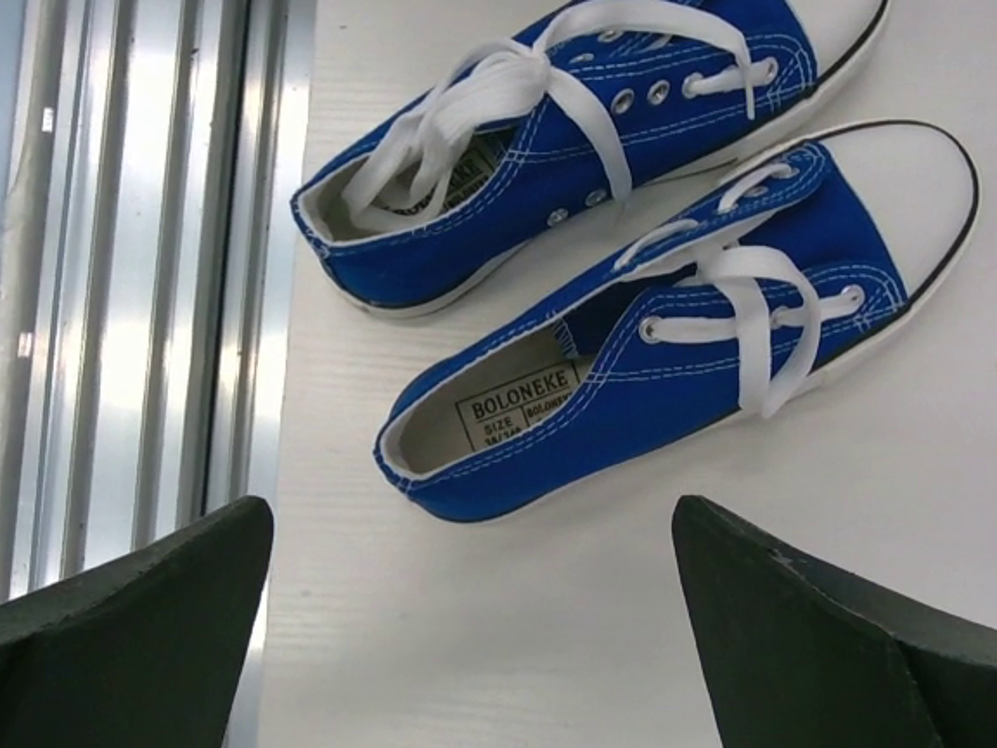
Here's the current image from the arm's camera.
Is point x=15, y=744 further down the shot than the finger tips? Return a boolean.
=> True
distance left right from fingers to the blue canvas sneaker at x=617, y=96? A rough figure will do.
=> Right by 5cm
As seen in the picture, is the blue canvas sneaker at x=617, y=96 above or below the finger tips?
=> Above
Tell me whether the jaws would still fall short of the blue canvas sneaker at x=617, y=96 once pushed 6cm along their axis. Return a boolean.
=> True
